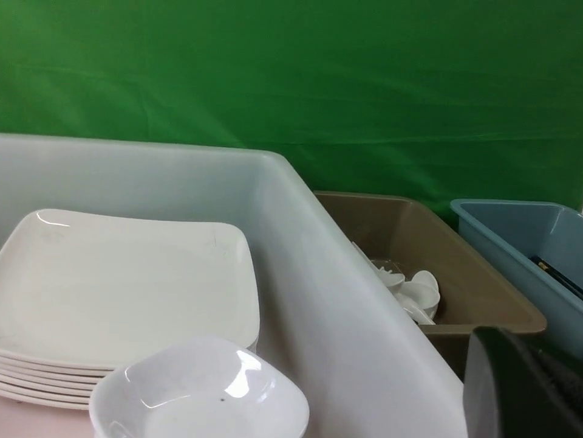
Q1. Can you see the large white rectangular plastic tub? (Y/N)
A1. Y.

